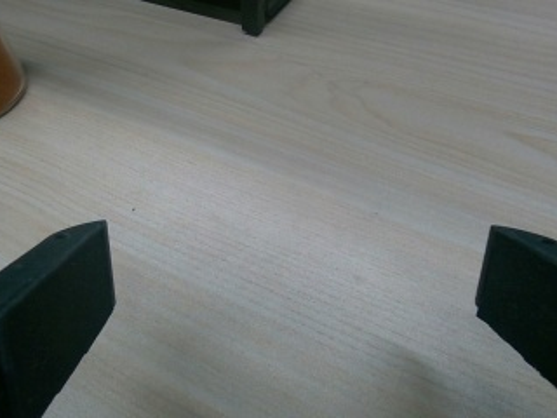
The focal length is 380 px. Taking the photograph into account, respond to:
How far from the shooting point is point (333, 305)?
0.16 meters

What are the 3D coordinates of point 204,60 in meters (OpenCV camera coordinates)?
(-0.051, -0.103, 0.259)

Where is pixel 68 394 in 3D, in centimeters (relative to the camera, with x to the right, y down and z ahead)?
(-7.4, 6.6, 12.9)

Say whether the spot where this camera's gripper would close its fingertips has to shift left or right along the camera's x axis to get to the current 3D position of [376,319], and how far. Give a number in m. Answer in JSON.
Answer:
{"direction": "right", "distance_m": 0.036}

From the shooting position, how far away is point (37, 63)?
0.25 meters

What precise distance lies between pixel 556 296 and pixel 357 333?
3.28 inches

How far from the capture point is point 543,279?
0.08 meters

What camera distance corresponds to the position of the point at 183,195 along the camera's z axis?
0.19 m

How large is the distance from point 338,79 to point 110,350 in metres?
0.21

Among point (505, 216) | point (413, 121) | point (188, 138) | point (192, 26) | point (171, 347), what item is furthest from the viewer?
point (192, 26)

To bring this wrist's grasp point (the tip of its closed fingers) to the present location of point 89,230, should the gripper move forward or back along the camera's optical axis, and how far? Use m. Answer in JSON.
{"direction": "back", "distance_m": 0.036}

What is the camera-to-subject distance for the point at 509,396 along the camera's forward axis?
0.457ft

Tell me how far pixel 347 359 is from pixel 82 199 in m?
0.14

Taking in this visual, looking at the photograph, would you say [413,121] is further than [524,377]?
Yes

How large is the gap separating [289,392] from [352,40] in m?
0.25

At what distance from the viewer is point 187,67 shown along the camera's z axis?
254mm

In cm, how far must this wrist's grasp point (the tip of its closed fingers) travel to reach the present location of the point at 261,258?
5.8

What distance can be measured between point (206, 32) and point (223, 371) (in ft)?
0.80

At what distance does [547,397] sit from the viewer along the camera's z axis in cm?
14.0

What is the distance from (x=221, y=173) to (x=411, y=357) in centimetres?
12.1

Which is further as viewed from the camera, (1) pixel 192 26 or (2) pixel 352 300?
(1) pixel 192 26

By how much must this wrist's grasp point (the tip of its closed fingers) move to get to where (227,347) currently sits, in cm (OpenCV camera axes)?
(-2.2, 4.6, 3.1)

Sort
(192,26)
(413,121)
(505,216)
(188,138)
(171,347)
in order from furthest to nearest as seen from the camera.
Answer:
(192,26) > (413,121) > (188,138) > (505,216) > (171,347)

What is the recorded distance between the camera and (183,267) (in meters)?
0.16

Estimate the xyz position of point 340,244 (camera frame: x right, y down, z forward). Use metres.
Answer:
(0.028, 0.016, 0.175)

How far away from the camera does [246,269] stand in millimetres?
164

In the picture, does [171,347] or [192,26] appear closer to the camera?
[171,347]
